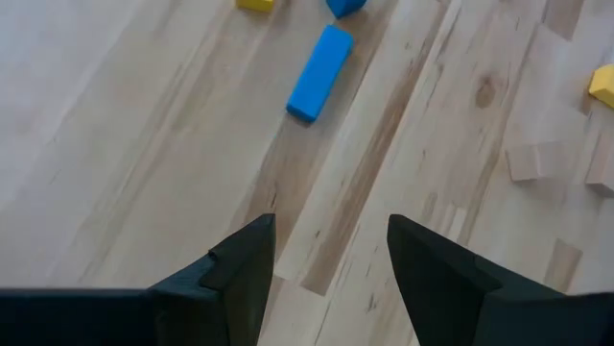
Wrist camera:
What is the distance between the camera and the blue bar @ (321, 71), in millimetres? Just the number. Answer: 237
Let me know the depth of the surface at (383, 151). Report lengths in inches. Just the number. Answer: 10.1
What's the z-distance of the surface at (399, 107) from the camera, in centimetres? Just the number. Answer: 26.5
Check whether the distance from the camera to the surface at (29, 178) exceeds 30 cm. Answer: nope
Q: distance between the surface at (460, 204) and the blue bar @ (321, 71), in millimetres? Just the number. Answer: 162
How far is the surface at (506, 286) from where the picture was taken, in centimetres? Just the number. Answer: 6.1
